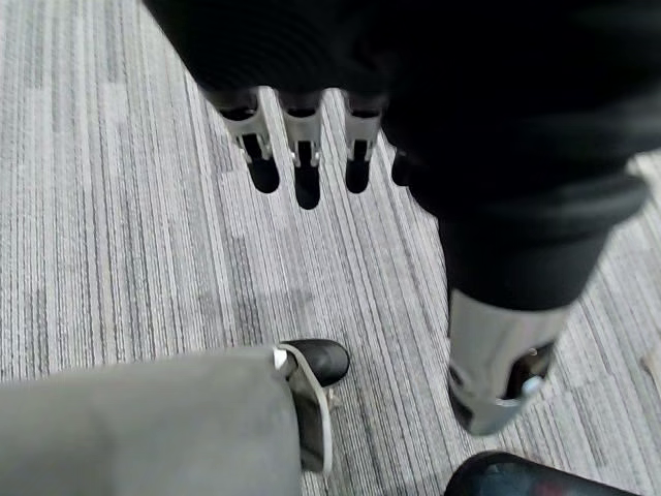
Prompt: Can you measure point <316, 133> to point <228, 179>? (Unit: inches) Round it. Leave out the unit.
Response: 15

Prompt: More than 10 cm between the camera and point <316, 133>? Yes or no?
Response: Yes

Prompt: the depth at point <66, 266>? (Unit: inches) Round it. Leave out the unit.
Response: 16

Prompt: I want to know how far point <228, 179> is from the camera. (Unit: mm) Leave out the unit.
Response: 485

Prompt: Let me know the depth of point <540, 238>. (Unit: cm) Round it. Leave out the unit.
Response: 5

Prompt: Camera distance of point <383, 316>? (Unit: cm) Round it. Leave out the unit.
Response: 47

